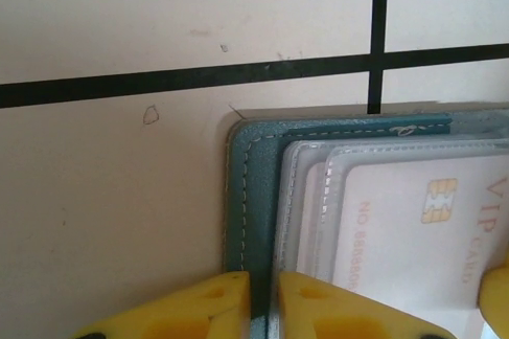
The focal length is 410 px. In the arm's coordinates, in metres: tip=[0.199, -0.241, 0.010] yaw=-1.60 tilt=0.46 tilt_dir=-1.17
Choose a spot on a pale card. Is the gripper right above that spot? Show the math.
Pale card: at (416, 231)
Where the gripper would land: (261, 289)
Gap right in the image ≈ 0.039 m
Gap up in the image ≈ 0.009 m
Image right, in the arm's axes = (cos(yaw), sin(yaw)) = (cos(-1.60), sin(-1.60)) = (-0.029, -1.000)
Image up, in the arm's axes = (-sin(yaw), cos(yaw)) = (1.000, -0.029)
Move = gap right * image right + gap up * image up = 0.039 * (-0.029, -1.000) + 0.009 * (1.000, -0.029) = (0.008, -0.039) m
Goal = tip + move = (0.199, -0.241) + (0.008, -0.039) = (0.207, -0.280) m
Length of the move = sqrt(0.008^2 + (-0.039)^2) = 0.040 m
Lined up (within 0.02 m)? 0.040 >= 0.02, so no
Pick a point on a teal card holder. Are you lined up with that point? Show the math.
Teal card holder: at (243, 189)
Where the gripper would land: (261, 289)
Gap right in the image ≈ -0.004 m
Gap up in the image ≈ 0.025 m
Image right, in the arm's axes = (cos(yaw), sin(yaw)) = (cos(-1.60), sin(-1.60)) = (-0.029, -1.000)
Image up, in the arm's axes = (-sin(yaw), cos(yaw)) = (1.000, -0.029)
Move = gap right * image right + gap up * image up = -0.004 * (-0.029, -1.000) + 0.025 * (1.000, -0.029) = (0.025, 0.003) m
Goal = tip + move = (0.199, -0.241) + (0.025, 0.003) = (0.224, -0.238) m
Length of the move = sqrt(0.025^2 + 0.003^2) = 0.025 m
Lined up (within 0.02 m)? 0.025 >= 0.02, so no
